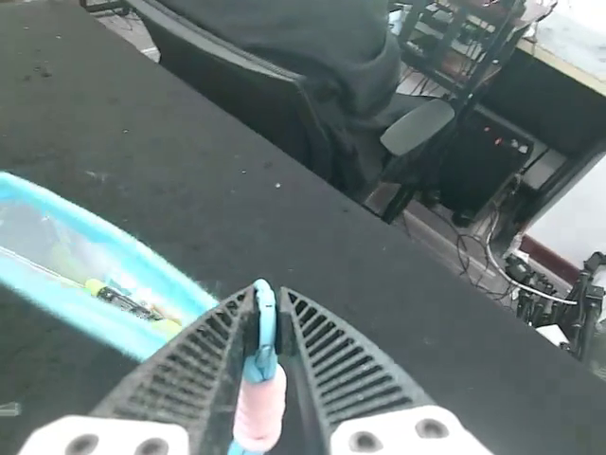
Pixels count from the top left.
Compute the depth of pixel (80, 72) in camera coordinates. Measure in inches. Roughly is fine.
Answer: 20
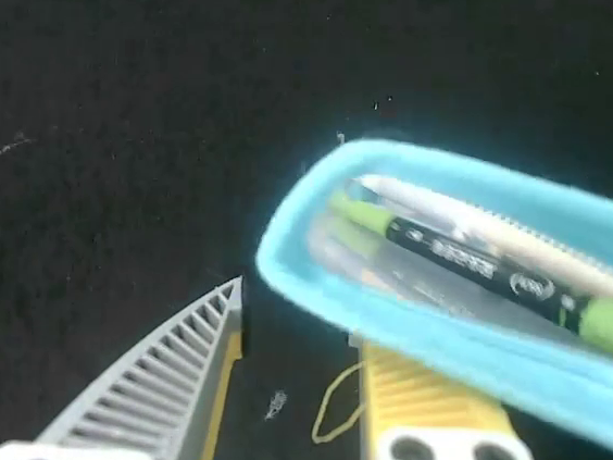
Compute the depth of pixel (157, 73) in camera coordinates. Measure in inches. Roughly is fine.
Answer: 13
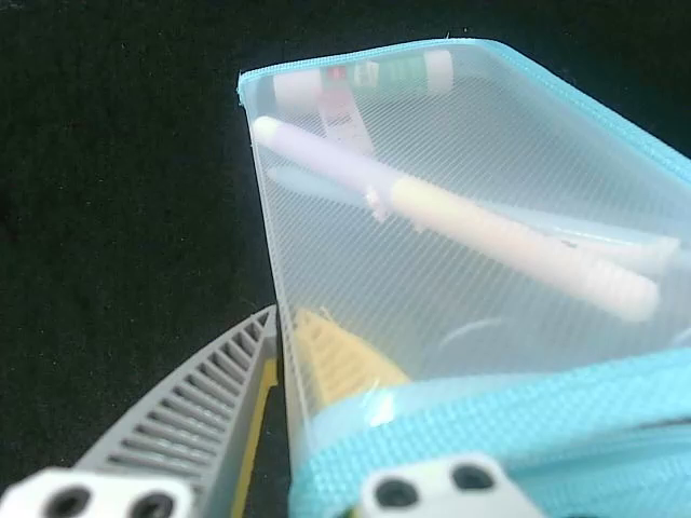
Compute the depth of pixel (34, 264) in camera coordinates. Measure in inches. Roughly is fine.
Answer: 9
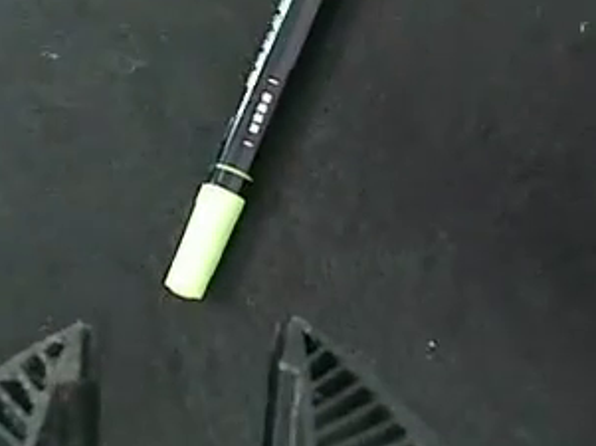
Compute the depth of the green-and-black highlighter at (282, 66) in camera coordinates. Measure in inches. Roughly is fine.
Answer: 8
